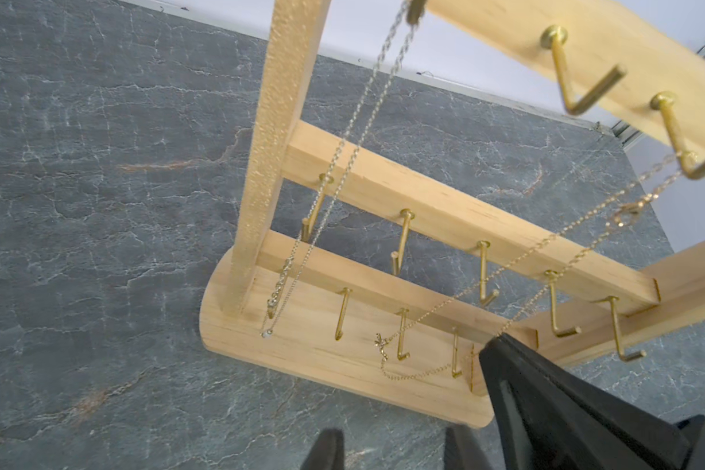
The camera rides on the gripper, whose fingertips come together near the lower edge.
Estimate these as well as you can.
> In this wrist-cam shot, is the hook at [552, 39] on the left or the right side of the fingers?
right
> Tell me whether the jaws would still fall short of the hook at [552, 39] once pushed 0.03 m along their axis.
yes
